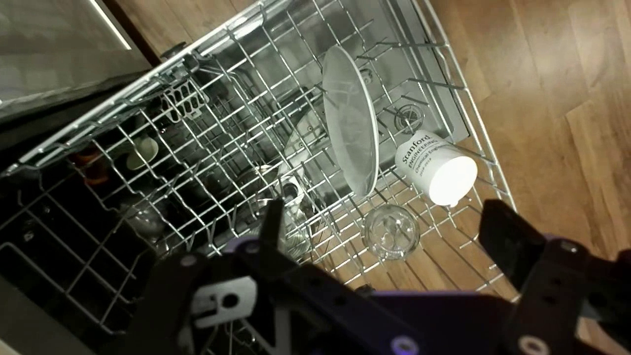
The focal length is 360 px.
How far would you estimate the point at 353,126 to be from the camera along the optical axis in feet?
1.56

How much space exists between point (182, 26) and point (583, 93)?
133.3 centimetres

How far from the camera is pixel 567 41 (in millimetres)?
1176

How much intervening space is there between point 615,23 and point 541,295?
1.53 metres

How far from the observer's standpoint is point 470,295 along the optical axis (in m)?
0.10

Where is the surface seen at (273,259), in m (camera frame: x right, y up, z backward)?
(-0.013, -0.025, -0.111)

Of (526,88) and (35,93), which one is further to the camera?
(526,88)

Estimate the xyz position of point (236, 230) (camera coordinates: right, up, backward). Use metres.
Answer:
(-0.132, -0.085, -0.589)

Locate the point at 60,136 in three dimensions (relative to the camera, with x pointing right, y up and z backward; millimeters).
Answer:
(-247, 40, -348)

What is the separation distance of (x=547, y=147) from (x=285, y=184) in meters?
1.12

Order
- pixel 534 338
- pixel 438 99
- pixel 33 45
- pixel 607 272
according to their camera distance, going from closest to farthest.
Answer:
pixel 534 338 < pixel 607 272 < pixel 33 45 < pixel 438 99

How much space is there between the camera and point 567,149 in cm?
131.3

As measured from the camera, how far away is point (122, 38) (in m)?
0.88

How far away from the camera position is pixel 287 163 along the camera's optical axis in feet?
1.96

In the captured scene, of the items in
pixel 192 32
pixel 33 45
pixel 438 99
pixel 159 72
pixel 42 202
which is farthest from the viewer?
pixel 192 32

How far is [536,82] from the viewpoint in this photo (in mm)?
1208

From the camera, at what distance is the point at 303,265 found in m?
0.10

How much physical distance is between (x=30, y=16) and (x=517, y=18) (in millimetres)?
1233

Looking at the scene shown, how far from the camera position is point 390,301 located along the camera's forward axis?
0.09 meters

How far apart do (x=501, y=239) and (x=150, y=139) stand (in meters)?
0.71

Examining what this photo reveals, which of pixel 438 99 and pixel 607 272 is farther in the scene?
pixel 438 99

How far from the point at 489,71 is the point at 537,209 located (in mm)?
586

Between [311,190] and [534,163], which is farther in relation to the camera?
[534,163]
